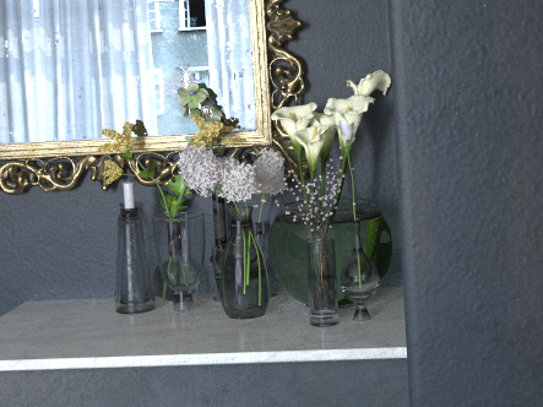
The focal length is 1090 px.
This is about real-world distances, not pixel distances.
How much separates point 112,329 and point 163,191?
453 millimetres

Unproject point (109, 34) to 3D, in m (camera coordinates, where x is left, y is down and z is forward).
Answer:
(0.41, -0.43, 2.75)

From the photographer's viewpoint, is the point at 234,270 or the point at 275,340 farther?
the point at 234,270

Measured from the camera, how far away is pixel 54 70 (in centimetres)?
278

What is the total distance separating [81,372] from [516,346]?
3.20ft

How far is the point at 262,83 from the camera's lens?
8.87 ft

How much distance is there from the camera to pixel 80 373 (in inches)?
88.4

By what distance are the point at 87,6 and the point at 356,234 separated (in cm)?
94

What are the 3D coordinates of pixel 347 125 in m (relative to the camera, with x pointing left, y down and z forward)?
(-0.16, -0.16, 2.28)

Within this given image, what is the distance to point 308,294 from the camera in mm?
2496

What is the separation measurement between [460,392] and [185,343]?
2.60ft

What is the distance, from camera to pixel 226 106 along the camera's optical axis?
2733 millimetres

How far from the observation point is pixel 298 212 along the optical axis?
8.15 feet

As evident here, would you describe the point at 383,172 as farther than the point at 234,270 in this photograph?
Yes

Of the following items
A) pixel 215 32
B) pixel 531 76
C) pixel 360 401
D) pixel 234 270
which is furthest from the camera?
pixel 215 32

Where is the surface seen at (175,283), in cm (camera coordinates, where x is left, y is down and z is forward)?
(23, 19, 260)

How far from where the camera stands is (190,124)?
275cm

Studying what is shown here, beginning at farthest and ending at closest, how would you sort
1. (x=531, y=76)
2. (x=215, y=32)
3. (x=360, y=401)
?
1. (x=215, y=32)
2. (x=360, y=401)
3. (x=531, y=76)

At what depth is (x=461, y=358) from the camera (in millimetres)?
1644

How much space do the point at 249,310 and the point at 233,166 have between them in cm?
33

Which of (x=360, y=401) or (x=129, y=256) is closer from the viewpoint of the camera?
(x=360, y=401)

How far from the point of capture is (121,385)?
2.24 metres

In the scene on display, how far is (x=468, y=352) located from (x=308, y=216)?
874 millimetres
